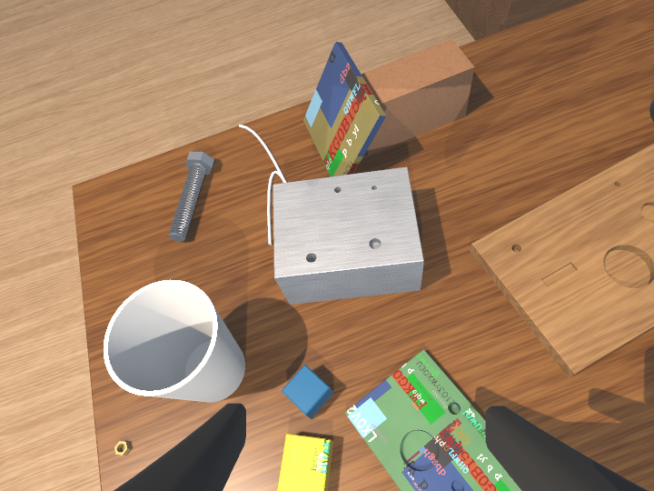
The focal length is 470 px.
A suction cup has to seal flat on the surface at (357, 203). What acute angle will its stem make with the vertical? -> 0 degrees
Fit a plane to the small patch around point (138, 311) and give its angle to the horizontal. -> 83 degrees
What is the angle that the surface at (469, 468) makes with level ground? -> 0 degrees
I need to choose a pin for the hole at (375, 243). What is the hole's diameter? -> 0.9 cm
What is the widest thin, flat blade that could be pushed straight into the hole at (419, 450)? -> 2.7 cm
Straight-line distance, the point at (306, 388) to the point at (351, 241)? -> 11.5 cm
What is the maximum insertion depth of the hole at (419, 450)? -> 0.5 cm
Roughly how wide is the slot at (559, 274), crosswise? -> 0.8 cm
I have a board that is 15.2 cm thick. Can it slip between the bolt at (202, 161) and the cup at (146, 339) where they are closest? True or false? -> False
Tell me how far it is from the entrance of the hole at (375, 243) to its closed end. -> 0.6 cm
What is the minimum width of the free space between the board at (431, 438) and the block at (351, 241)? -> 5.2 cm
